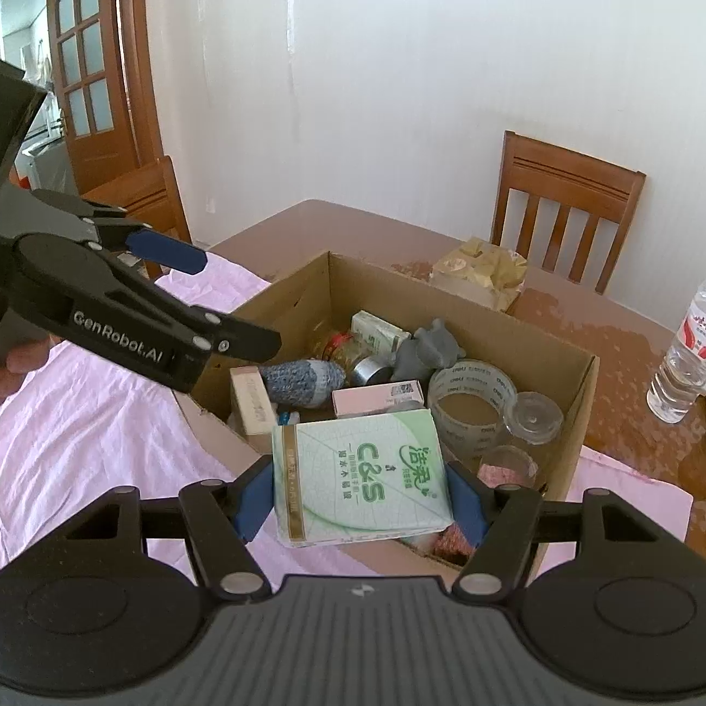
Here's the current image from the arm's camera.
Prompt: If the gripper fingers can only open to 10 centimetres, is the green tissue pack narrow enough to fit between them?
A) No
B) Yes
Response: B) Yes

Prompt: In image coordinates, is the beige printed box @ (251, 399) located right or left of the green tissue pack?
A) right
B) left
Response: B) left

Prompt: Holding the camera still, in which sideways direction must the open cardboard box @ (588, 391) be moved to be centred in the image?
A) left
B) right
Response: A) left

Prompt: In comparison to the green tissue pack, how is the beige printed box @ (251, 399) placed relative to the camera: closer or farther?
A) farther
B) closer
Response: A) farther

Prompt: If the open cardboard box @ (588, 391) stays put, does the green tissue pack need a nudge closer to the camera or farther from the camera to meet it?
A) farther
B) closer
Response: A) farther

